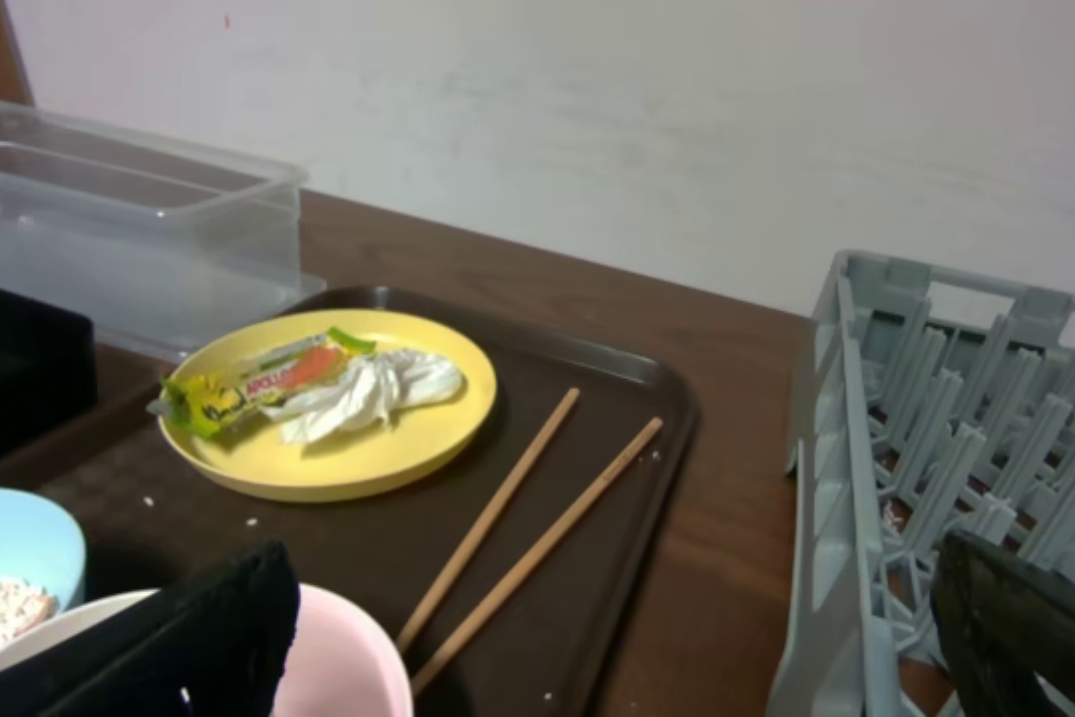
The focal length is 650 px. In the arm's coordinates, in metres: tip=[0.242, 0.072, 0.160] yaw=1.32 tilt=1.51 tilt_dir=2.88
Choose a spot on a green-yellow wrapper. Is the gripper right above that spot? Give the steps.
Green-yellow wrapper: pixel (259, 383)
Spot straight below the gripper: below the picture
Gap right in the picture ≈ -0.196 m
Gap up in the picture ≈ 0.268 m
Picture right, in the arm's axes = (cos(yaw), sin(yaw)) = (cos(1.32), sin(1.32)) = (0.248, 0.969)
Picture up, in the arm's axes = (-sin(yaw), cos(yaw)) = (-0.969, 0.248)
Move = gap right × picture right + gap up × picture up = -0.196 × (0.248, 0.969) + 0.268 × (-0.969, 0.248) = (-0.308, -0.123) m
New position = tip + move = (0.242, 0.072) + (-0.308, -0.123) = (-0.066, -0.051) m
Distance to move = √((-0.308)² + (-0.123)²) = 0.332 m
Lined up (within 0.02 m)? 0.332 ≥ 0.02, so no
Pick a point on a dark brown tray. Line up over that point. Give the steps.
Dark brown tray: pixel (638, 389)
Spot straight below the gripper: below the picture
Gap right in the picture ≈ 0.039 m
Gap up in the picture ≈ 0.322 m
Picture right, in the arm's axes = (cos(yaw), sin(yaw)) = (cos(1.32), sin(1.32)) = (0.248, 0.969)
Picture up, in the arm's axes = (-sin(yaw), cos(yaw)) = (-0.969, 0.248)
Move = gap right × picture right + gap up × picture up = 0.039 × (0.248, 0.969) + 0.322 × (-0.969, 0.248) = (-0.302, 0.118) m
New position = tip + move = (0.242, 0.072) + (-0.302, 0.118) = (-0.060, 0.190) m
Distance to move = √((-0.302)² + 0.118²) = 0.324 m
Lined up before the move (within 0.02 m)? 0.324 ≥ 0.02, so no
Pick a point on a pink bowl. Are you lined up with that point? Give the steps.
Pink bowl: pixel (359, 670)
Spot straight below the gripper: below the picture
Gap right in the picture ≈ -0.067 m
Gap up in the picture ≈ 0.068 m
Picture right, in the arm's axes = (cos(yaw), sin(yaw)) = (cos(1.32), sin(1.32)) = (0.248, 0.969)
Picture up, in the arm's axes = (-sin(yaw), cos(yaw)) = (-0.969, 0.248)
Move = gap right × picture right + gap up × picture up = -0.067 × (0.248, 0.969) + 0.068 × (-0.969, 0.248) = (-0.083, -0.048) m
New position = tip + move = (0.242, 0.072) + (-0.083, -0.048) = (0.159, 0.024) m
Distance to move = √((-0.083)² + (-0.048)²) = 0.096 m
Lined up (within 0.02 m)? 0.096 ≥ 0.02, so no
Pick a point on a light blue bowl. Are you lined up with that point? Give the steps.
Light blue bowl: pixel (20, 532)
Spot straight below the gripper: below the picture
Gap right in the picture ≈ -0.214 m
Gap up in the picture ≈ 0.119 m
Picture right, in the arm's axes = (cos(yaw), sin(yaw)) = (cos(1.32), sin(1.32)) = (0.248, 0.969)
Picture up, in the arm's axes = (-sin(yaw), cos(yaw)) = (-0.969, 0.248)
Move = gap right × picture right + gap up × picture up = -0.214 × (0.248, 0.969) + 0.119 × (-0.969, 0.248) = (-0.168, -0.178) m
New position = tip + move = (0.242, 0.072) + (-0.168, -0.178) = (0.074, -0.106) m
Distance to move = √((-0.168)² + (-0.178)²) = 0.245 m
Lined up (within 0.02 m)? 0.245 ≥ 0.02, so no
